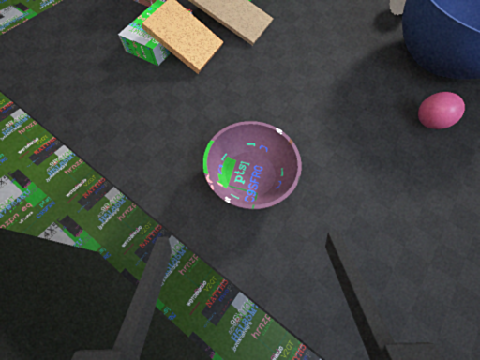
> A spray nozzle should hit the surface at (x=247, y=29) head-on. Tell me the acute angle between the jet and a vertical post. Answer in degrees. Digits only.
15
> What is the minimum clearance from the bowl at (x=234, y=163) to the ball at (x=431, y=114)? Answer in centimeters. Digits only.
17.1
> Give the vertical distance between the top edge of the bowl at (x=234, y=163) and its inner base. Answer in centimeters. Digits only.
2.9
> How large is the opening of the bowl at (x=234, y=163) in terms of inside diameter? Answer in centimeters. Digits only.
9.1
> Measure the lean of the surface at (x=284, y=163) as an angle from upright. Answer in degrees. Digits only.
37
